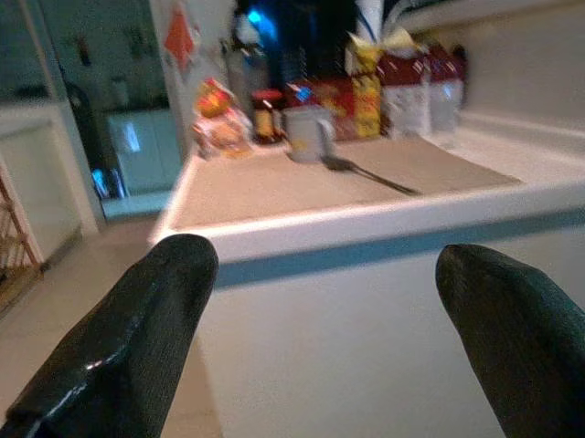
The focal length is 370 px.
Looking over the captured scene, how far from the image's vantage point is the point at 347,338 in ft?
1.616

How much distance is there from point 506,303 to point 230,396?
524 mm

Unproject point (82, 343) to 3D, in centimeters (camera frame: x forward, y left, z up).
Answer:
(6.0, 3.5, -2.0)

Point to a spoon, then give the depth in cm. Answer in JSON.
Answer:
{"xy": [369, 176], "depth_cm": 48.9}

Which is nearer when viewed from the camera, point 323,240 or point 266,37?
point 323,240

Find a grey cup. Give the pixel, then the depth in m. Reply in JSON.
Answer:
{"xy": [305, 134], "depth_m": 0.629}

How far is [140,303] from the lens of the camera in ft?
0.219

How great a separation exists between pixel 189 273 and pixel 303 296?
1.244 feet

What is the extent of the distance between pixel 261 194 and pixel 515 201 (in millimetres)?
294

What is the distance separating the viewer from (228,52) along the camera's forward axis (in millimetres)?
875

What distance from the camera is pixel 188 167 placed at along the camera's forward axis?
2.063 ft

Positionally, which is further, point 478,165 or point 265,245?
point 478,165

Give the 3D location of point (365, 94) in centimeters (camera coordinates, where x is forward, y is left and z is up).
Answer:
(71.9, -13.3, 24.2)

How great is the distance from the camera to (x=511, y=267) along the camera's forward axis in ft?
0.256

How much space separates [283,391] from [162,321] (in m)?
0.512

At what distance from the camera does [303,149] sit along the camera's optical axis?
24.69 inches

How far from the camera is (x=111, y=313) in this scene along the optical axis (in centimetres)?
6.5

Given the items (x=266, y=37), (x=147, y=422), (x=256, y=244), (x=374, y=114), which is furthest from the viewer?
(x=266, y=37)

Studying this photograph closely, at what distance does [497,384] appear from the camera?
0.247 feet
